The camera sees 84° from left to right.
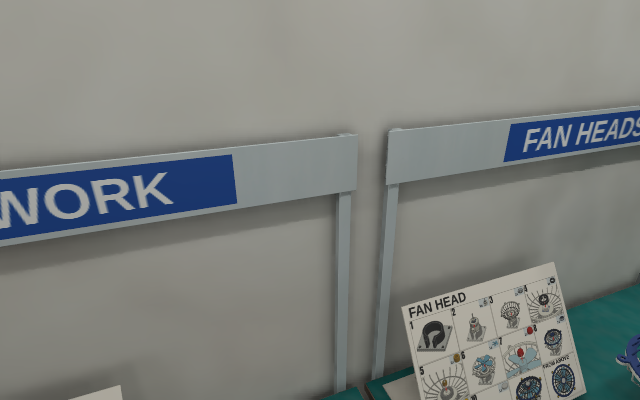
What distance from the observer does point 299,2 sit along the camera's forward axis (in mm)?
509

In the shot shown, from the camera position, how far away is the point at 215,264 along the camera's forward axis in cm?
61.2

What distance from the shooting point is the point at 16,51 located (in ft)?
1.367

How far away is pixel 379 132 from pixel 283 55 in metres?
0.214

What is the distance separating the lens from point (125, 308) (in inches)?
22.89

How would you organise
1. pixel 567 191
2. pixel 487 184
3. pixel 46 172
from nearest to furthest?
pixel 46 172
pixel 487 184
pixel 567 191

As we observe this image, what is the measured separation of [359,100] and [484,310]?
517mm

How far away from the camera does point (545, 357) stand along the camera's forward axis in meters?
0.792

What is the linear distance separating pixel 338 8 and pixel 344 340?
0.637 m

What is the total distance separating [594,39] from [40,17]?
96.1 centimetres

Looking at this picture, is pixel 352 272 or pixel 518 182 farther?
pixel 518 182

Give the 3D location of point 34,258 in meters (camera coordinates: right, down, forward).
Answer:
(-0.403, 0.083, 0.504)

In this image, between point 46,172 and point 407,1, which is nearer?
point 46,172

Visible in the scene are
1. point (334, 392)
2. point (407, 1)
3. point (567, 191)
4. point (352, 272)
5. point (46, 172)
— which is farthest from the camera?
point (567, 191)

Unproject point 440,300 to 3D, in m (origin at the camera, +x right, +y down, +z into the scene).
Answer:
(0.246, 0.205, 0.729)

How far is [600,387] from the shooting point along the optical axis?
83.2cm

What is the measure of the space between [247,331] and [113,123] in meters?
0.436

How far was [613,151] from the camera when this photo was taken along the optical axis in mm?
907

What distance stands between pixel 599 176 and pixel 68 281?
3.873 feet

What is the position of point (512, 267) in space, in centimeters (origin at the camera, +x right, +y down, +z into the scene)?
(50.1, 17.6, 93.0)

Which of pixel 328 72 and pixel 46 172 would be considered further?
pixel 328 72

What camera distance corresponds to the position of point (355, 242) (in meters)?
0.707

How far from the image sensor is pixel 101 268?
0.544 meters
